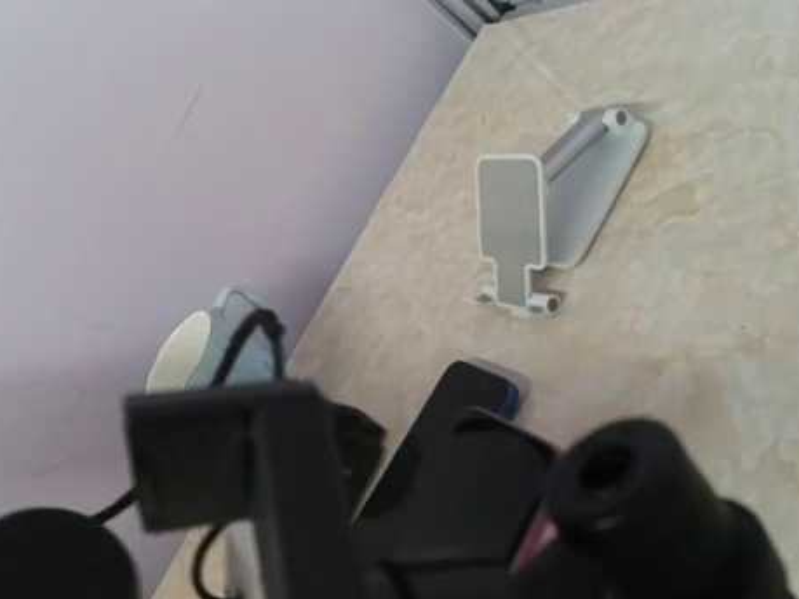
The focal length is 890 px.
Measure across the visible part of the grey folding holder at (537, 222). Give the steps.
Physical size ≈ 14.1 cm
Opposite edges: (482, 302), (584, 112)
Size in the image = √((584 − 482)² + (302 − 112)²) = 216 px
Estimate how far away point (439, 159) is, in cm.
72.2
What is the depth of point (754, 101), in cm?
45.9
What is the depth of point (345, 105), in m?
0.794
